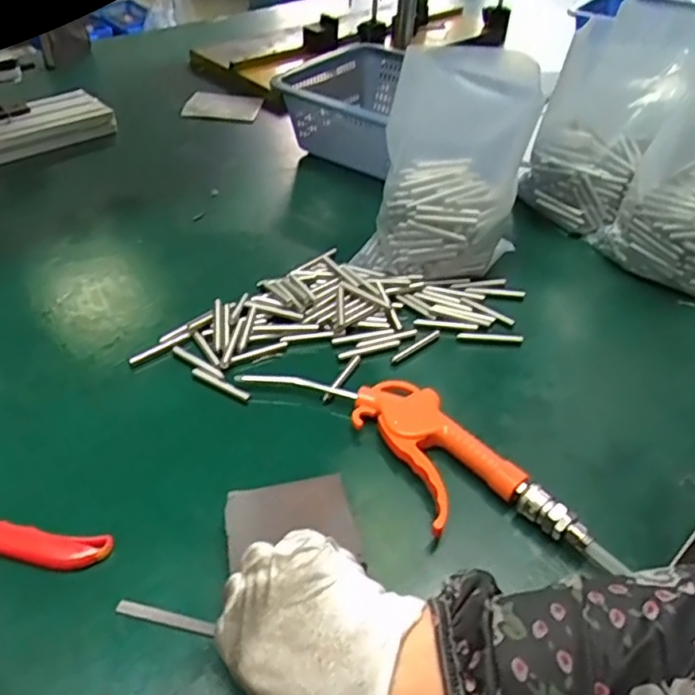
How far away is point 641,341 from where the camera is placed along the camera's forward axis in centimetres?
70.6

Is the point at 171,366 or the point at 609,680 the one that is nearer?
the point at 609,680

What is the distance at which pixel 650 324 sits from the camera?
0.697 metres

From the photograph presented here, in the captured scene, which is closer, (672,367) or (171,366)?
(171,366)

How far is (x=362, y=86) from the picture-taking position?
95.8 centimetres

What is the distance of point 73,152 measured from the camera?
907 mm

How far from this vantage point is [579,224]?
0.726m

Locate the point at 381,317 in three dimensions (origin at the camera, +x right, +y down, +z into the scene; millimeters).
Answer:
(32, -28, 588)

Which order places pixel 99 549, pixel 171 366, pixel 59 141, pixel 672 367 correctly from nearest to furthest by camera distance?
pixel 99 549 → pixel 171 366 → pixel 672 367 → pixel 59 141

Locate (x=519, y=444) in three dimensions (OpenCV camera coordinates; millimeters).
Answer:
(134, 76, 490)

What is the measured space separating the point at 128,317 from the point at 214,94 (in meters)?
0.589

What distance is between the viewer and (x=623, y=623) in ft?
0.922

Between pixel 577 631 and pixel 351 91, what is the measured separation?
0.859 meters

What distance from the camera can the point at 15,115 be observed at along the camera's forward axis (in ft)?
2.833

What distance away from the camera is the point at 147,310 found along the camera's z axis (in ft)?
1.985

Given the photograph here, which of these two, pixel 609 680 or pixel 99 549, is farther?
pixel 99 549

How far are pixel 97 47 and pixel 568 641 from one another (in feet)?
4.353

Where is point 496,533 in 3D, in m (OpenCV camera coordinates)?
(0.102, 0.127, 0.431)

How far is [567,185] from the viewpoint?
708 millimetres

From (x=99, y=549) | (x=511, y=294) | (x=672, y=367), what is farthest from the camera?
(x=672, y=367)

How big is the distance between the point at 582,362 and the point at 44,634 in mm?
585

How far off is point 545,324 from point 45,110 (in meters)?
0.736

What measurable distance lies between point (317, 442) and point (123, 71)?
95.4cm
